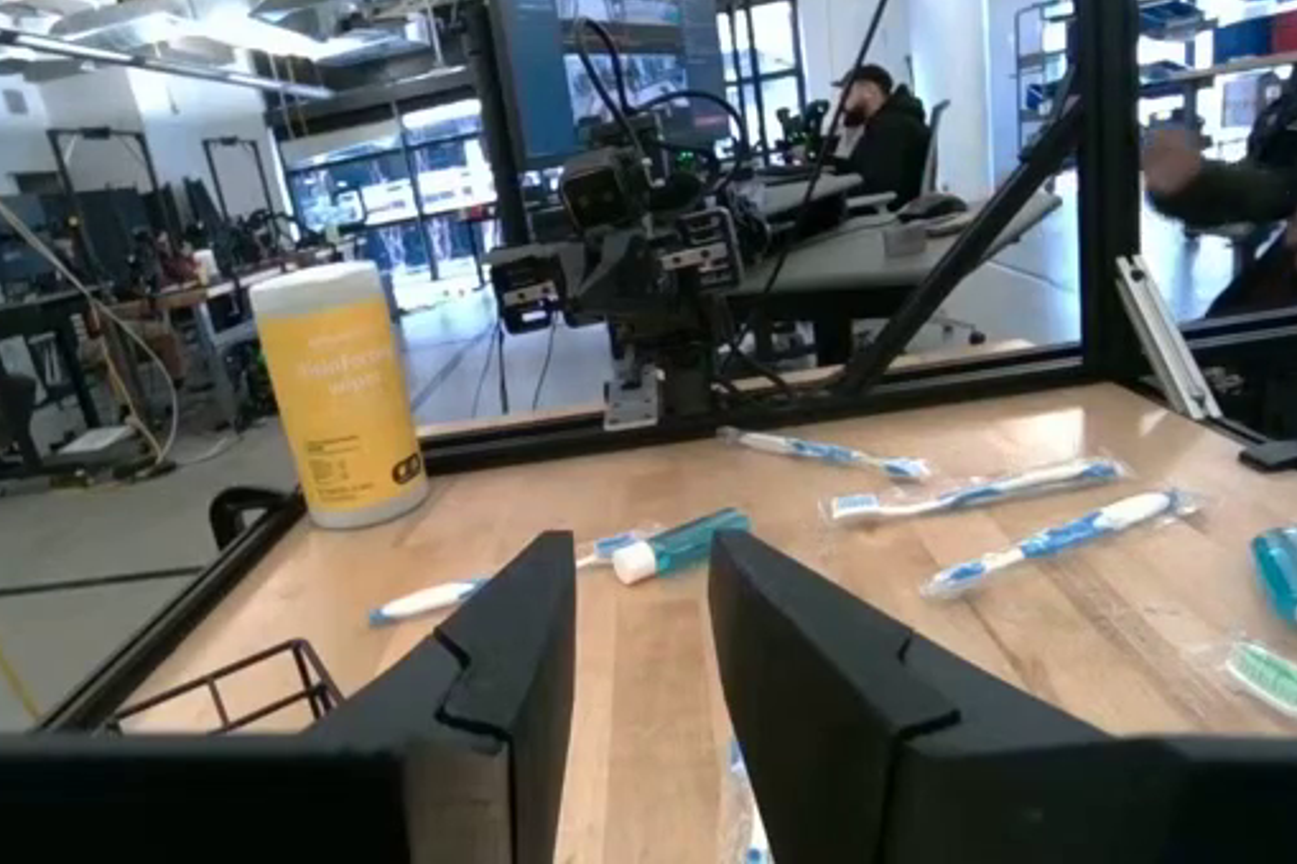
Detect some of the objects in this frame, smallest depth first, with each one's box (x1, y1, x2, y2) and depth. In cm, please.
blue and white toothbrush: [920, 489, 1190, 599]; 47.3 cm
blue and white toothbrush: [831, 459, 1124, 520]; 53.1 cm
blue and white toothbrush: [719, 426, 930, 482]; 59.2 cm
yellow wipes canister: [250, 263, 428, 528]; 65.4 cm

